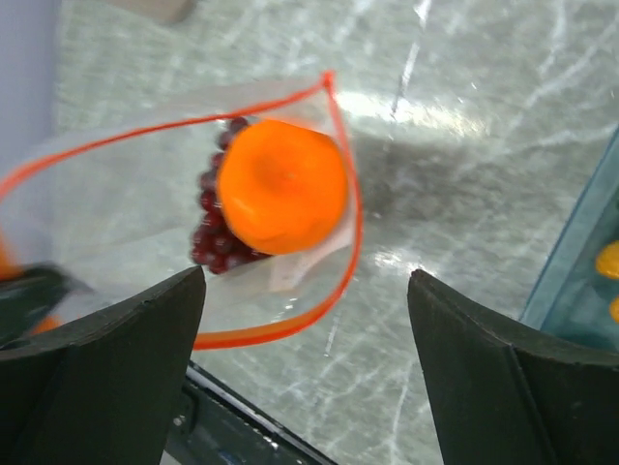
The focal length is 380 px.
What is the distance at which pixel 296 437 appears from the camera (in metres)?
0.405

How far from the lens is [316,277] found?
1.190 feet

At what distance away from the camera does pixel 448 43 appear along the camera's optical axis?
0.278 meters

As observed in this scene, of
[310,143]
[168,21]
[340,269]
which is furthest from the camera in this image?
[168,21]

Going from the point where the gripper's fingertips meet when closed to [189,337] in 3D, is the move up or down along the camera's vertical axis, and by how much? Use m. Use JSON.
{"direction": "down", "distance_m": 0.019}

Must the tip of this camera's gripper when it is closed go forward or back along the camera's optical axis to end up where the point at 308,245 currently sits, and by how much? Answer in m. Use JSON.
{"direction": "forward", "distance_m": 0.076}

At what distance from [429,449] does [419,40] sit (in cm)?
34.0

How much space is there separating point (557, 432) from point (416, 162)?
0.260 metres

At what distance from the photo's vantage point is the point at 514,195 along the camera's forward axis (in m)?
0.270

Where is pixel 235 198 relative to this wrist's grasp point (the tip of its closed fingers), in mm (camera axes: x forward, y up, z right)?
(66, 37, -41)

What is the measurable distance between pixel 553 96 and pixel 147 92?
414 millimetres

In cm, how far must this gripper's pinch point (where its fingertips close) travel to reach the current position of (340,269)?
20.1

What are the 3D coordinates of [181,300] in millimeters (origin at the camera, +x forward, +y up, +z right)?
(126, -23, -45)

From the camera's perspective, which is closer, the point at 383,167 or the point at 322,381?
the point at 383,167

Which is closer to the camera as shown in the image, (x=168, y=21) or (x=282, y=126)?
(x=282, y=126)

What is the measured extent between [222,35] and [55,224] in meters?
0.427

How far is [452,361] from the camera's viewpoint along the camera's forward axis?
0.330ft

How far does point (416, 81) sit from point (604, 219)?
0.161m

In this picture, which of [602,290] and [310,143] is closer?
[310,143]

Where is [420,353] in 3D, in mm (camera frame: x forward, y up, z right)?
(133, -43, 36)

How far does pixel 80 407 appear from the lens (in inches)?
2.91

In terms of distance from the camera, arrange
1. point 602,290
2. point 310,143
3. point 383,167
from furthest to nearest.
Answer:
point 383,167
point 602,290
point 310,143

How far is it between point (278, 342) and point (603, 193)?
31.1cm

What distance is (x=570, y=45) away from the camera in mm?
242

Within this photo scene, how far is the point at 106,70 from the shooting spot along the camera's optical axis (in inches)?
18.81

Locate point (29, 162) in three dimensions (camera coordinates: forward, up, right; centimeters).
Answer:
(56.9, 10.3, -43.5)

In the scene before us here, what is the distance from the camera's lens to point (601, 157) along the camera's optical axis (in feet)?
0.794
